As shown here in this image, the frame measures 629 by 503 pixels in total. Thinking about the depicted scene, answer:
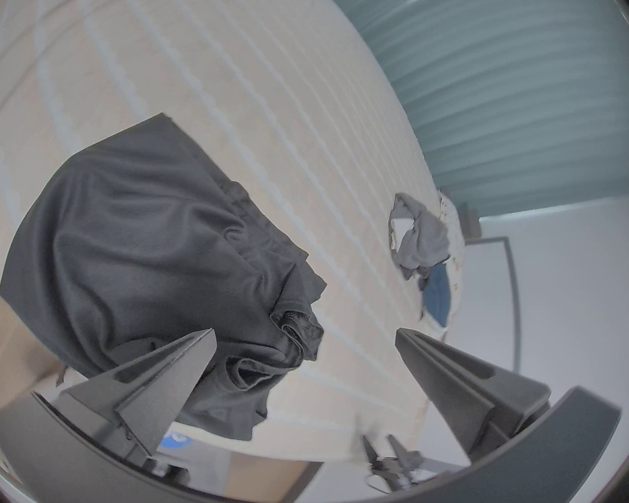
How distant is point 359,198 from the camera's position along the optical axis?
39.2 centimetres

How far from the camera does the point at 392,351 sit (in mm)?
470

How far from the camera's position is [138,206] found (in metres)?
0.11

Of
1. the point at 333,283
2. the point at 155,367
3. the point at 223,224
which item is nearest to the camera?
the point at 155,367

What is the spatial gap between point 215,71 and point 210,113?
0.256 feet

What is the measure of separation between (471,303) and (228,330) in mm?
1343

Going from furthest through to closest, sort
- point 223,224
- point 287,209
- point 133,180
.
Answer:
point 287,209 > point 223,224 > point 133,180

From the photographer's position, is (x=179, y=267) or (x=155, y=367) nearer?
(x=155, y=367)

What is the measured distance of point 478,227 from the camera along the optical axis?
1329mm

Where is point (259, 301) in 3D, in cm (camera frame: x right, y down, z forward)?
(-5.7, 5.3, 19.8)

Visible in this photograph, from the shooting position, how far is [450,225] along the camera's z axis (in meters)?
1.01

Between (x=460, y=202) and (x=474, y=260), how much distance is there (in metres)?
0.60

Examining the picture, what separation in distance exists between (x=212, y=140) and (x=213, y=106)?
50mm

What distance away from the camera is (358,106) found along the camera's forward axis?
0.46 meters

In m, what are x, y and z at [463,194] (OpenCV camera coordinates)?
(1.270, -0.461, 1.404)

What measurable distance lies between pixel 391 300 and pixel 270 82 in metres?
0.53

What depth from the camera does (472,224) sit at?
137.6 centimetres

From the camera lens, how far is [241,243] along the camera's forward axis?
0.18 metres

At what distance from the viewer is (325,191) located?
1.033ft

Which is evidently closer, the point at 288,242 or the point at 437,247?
the point at 288,242

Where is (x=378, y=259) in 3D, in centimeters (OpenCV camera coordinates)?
(14.1, 1.9, 42.7)

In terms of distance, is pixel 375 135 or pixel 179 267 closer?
pixel 179 267

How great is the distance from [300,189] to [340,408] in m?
0.39
